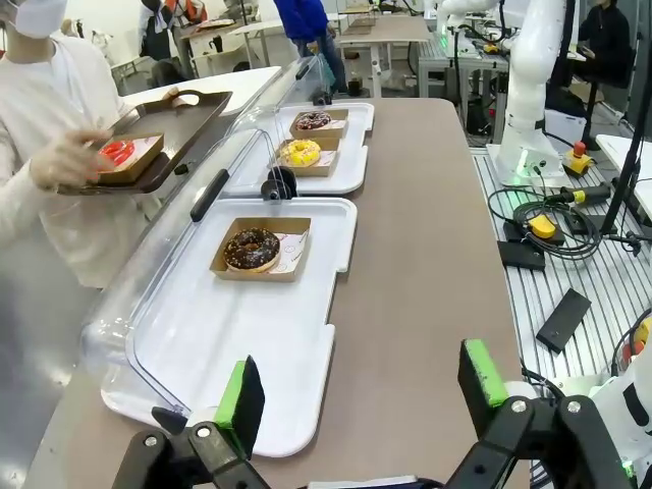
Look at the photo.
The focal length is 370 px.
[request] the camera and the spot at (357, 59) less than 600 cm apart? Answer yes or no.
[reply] yes
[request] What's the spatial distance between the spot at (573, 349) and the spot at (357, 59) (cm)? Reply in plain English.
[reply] That's roughly 410.2 cm.
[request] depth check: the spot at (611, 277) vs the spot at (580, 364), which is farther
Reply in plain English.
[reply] the spot at (611, 277)
